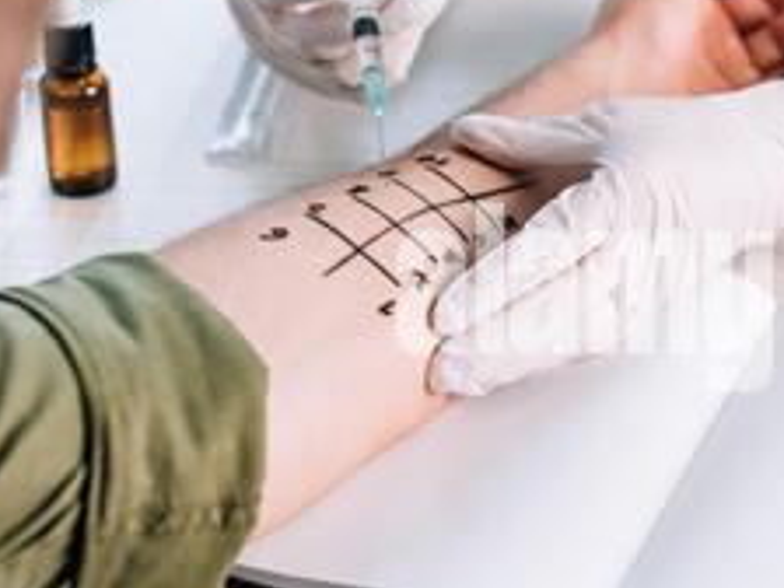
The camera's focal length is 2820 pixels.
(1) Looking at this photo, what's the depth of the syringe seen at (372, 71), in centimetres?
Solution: Around 105.6 centimetres.
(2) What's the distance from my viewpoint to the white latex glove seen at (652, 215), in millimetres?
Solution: Somewhere near 973 millimetres.
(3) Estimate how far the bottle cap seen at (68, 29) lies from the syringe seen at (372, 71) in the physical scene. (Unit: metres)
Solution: Estimated: 0.113 metres.
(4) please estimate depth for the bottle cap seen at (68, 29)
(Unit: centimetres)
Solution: Its depth is about 102.8 centimetres.
